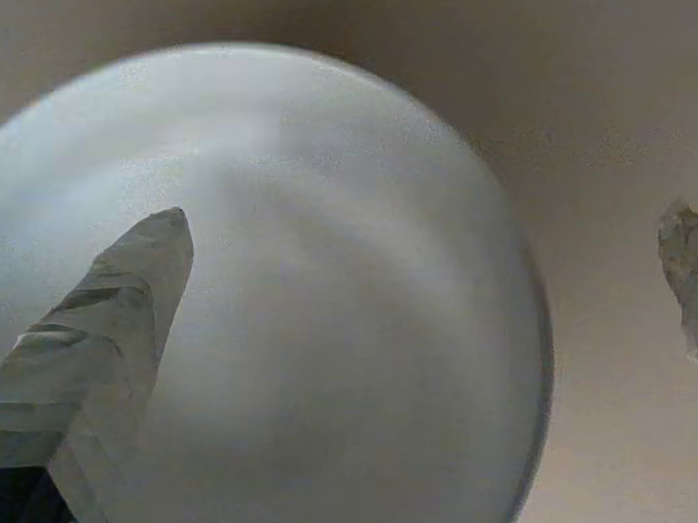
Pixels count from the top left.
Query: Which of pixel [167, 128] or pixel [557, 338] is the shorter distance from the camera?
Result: pixel [167, 128]
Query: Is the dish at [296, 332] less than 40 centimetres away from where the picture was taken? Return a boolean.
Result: True
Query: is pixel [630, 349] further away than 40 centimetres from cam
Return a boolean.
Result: False
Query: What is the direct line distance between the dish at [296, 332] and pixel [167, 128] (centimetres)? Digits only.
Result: 5.7
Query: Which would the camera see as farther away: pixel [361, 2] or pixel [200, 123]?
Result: pixel [361, 2]
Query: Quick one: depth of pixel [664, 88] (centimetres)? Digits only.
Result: 19.0
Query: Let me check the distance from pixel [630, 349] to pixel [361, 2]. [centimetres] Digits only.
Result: 12.8
